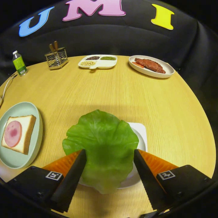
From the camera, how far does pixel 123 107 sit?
23.5 cm

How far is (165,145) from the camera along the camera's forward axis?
16.6 centimetres

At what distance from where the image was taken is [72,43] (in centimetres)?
45.2

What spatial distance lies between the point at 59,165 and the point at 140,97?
24.8 centimetres

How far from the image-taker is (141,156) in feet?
0.38

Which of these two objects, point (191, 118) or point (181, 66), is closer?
point (191, 118)

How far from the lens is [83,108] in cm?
23.3

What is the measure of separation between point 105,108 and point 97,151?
12.3cm

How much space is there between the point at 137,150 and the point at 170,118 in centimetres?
14.2

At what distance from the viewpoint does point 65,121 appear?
0.688 feet

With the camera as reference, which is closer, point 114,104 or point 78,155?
point 78,155

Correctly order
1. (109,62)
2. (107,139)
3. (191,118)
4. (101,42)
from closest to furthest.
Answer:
1. (107,139)
2. (191,118)
3. (109,62)
4. (101,42)

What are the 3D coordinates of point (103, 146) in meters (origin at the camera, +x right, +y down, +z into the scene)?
(-0.008, 0.065, 0.141)

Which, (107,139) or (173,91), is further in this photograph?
(173,91)

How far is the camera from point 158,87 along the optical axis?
0.943 ft

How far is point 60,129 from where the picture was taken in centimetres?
19.6

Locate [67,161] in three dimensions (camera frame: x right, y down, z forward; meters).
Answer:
(-0.054, 0.075, 0.102)

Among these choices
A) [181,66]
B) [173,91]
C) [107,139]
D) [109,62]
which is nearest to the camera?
[107,139]

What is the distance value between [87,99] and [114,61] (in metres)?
0.25

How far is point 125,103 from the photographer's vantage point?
243 millimetres

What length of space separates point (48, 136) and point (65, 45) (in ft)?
2.01

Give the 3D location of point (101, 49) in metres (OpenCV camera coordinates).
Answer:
(-0.046, -0.418, 0.500)

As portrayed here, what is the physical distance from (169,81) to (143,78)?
112 mm
